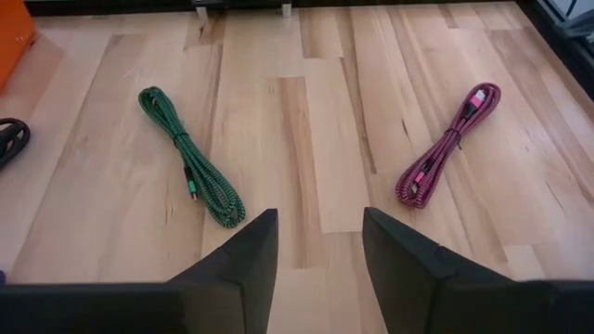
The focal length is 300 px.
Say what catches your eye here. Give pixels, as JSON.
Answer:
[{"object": "green cable", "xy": [190, 158]}, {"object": "magenta cable", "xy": [445, 147]}]

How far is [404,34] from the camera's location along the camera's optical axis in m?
0.365

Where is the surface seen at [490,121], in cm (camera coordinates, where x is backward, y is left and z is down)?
(-29.4, -19.3, -4.7)

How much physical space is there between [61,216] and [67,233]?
0.017 m

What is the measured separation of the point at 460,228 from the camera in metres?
0.237

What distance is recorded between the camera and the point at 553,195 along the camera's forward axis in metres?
0.252

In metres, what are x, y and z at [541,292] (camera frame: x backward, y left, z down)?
(-0.039, -0.033, 0.016)

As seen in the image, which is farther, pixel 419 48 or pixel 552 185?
pixel 419 48

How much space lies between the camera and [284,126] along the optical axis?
0.954ft

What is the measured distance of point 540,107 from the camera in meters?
0.303

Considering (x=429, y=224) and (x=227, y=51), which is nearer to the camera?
(x=429, y=224)

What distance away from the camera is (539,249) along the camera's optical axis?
0.750 ft

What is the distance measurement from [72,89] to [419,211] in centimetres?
36.7

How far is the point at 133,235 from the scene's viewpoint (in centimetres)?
23.5

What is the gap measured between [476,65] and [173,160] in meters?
0.339

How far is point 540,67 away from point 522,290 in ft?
1.318

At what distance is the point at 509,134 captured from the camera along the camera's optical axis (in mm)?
285

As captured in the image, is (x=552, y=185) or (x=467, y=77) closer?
(x=552, y=185)
